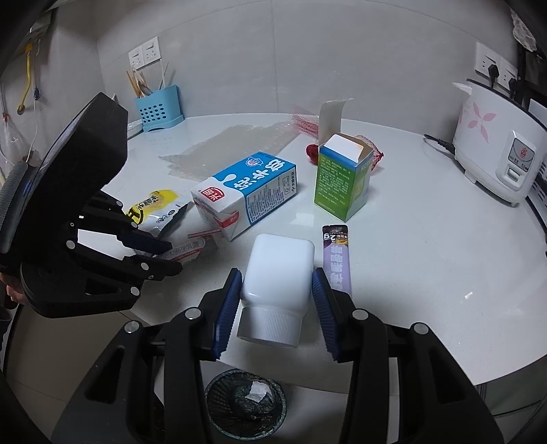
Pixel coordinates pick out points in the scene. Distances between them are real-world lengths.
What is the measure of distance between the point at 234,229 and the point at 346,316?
15.5cm

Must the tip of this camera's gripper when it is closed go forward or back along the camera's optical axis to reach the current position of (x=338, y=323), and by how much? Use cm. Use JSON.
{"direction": "back", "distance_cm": 5.9}

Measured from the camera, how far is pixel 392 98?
1.286 ft

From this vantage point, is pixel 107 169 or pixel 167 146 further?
pixel 167 146

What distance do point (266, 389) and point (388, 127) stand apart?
104.1 centimetres

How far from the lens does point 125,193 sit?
1.003 ft

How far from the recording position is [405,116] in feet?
1.34

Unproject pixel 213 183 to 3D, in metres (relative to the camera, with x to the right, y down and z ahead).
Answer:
(-0.072, -0.043, 0.222)

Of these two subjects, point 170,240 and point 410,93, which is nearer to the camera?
point 170,240

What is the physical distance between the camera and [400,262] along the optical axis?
184 mm

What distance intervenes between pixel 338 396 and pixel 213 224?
0.91m

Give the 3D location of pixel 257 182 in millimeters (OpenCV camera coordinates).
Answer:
(-22, -42, 215)

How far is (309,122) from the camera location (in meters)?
0.39

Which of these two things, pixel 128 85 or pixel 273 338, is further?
pixel 128 85

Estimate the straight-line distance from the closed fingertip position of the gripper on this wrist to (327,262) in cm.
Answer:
7.4

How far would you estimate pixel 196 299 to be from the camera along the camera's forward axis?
0.560ft

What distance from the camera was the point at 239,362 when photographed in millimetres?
131

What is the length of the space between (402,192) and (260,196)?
0.20 m

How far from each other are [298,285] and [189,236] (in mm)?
158

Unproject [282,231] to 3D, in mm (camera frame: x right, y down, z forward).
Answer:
(4, 9, 223)

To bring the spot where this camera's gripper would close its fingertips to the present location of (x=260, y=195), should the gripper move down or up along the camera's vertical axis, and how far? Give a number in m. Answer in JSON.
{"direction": "up", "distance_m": 0.064}

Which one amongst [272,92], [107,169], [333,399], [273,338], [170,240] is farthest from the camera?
[333,399]

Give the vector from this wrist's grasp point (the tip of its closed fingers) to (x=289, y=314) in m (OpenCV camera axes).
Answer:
(0.004, 0.014, -0.022)

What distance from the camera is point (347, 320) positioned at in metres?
0.07

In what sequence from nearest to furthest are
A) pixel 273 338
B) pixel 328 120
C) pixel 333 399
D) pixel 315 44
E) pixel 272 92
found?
1. pixel 273 338
2. pixel 328 120
3. pixel 315 44
4. pixel 272 92
5. pixel 333 399

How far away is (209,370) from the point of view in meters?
0.76

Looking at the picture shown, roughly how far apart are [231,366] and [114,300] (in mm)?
97
